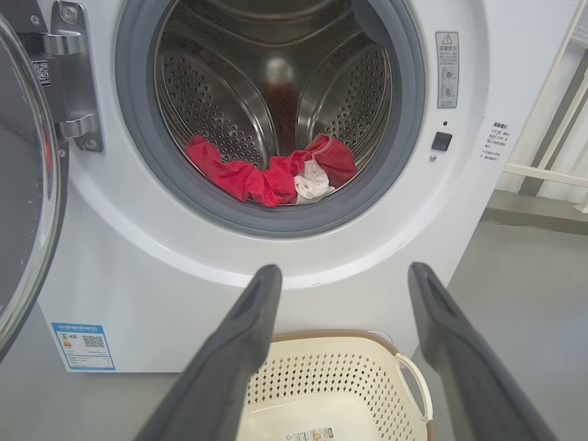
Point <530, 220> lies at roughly 119.4 centimeters from the camera.
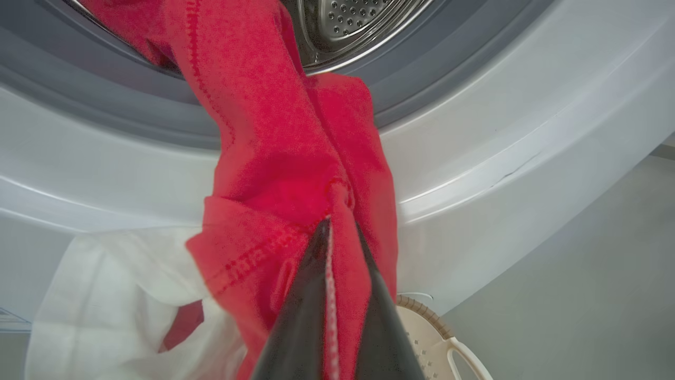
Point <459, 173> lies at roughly 16.9 centimeters from the camera.
